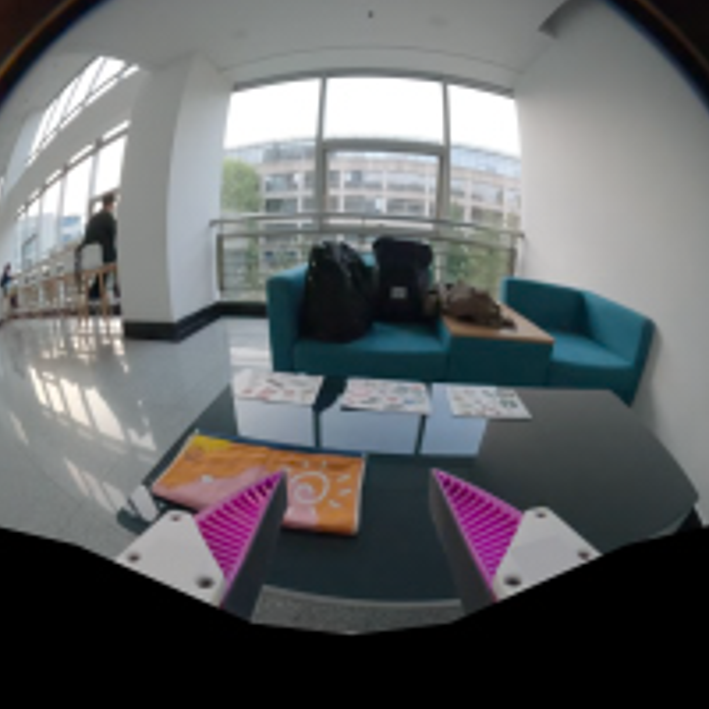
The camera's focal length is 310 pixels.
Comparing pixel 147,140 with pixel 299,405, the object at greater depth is pixel 147,140.
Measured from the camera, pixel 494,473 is 49.7 cm away.
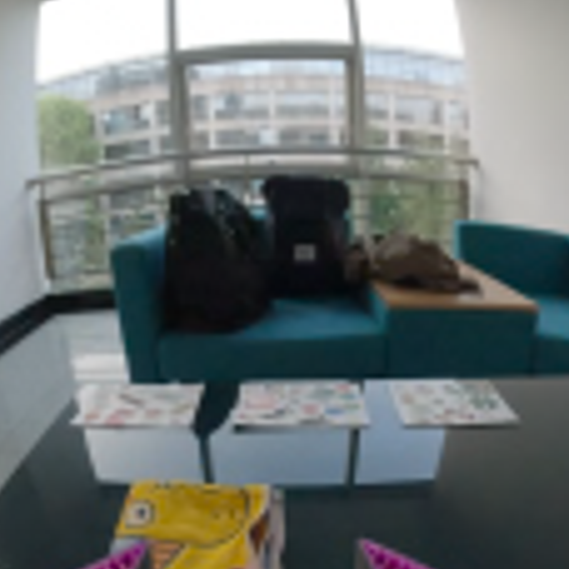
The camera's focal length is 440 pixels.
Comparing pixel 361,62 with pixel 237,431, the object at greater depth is pixel 361,62.
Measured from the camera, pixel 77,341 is 237.4 cm away.
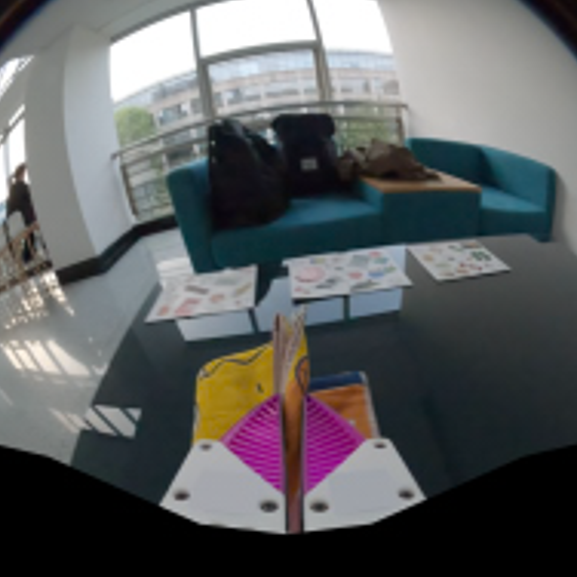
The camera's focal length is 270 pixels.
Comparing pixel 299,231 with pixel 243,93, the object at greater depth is pixel 243,93.
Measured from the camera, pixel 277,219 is 93.2 cm away.
